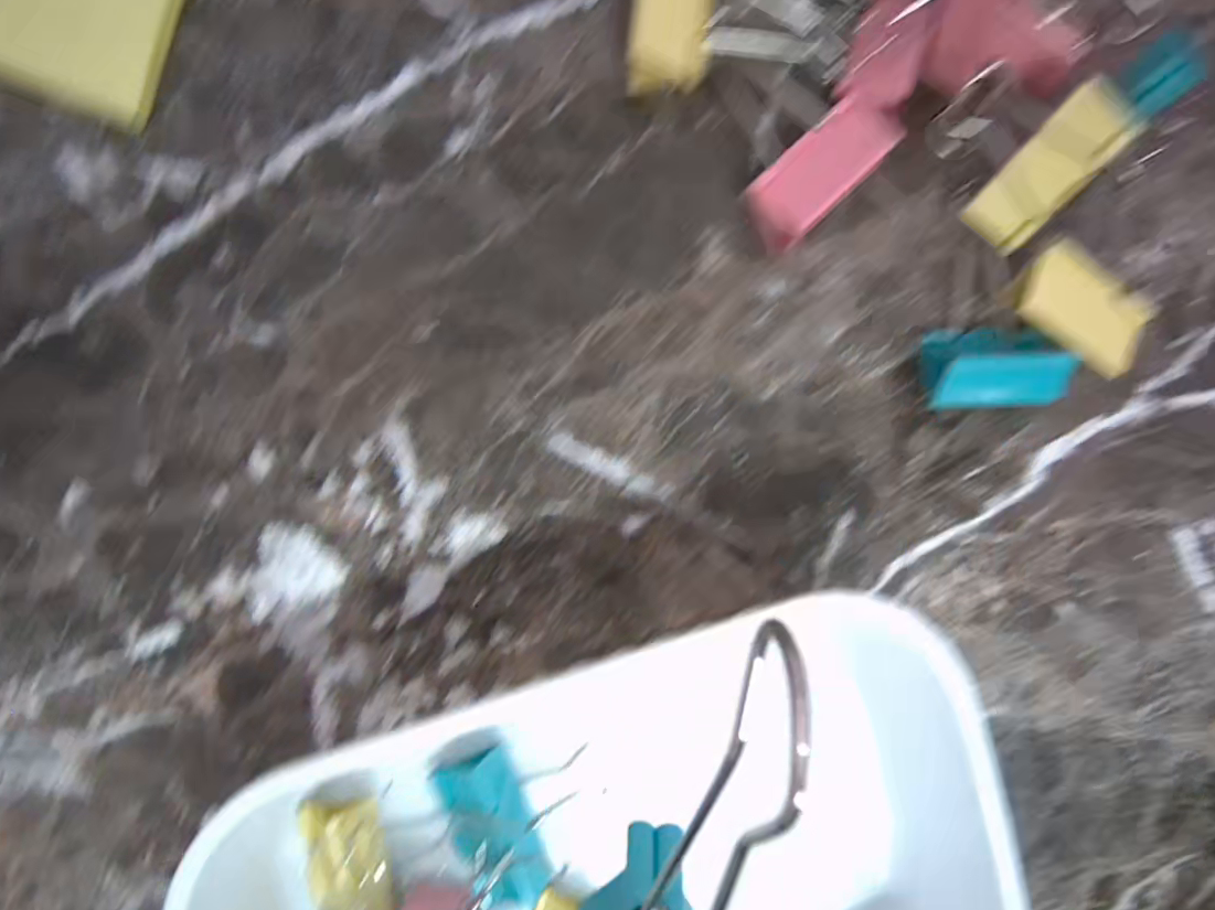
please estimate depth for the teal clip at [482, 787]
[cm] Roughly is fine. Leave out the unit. 25
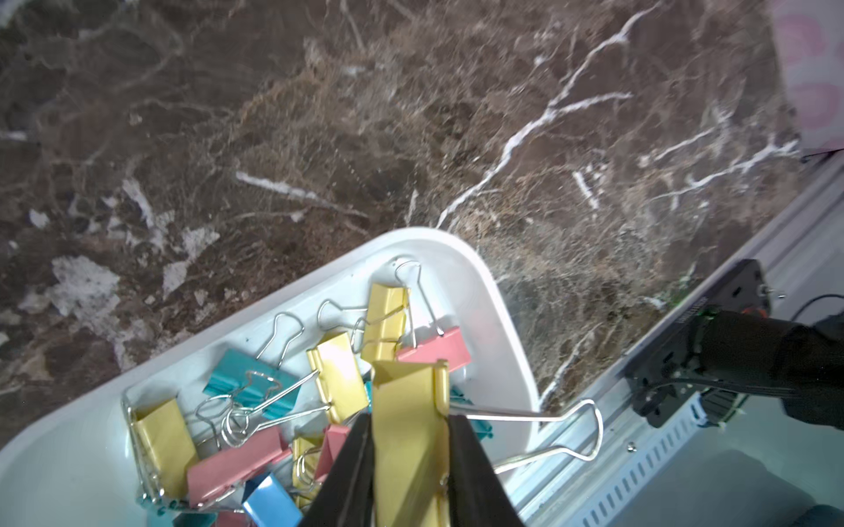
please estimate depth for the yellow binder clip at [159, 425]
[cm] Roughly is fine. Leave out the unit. 17
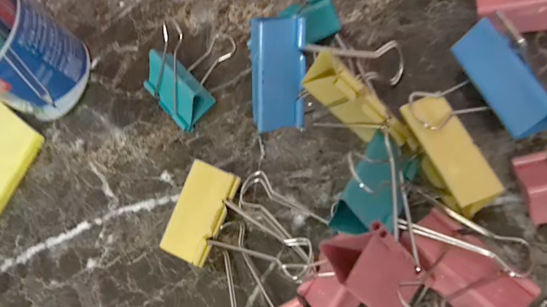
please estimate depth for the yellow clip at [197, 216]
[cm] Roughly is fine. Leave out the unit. 27
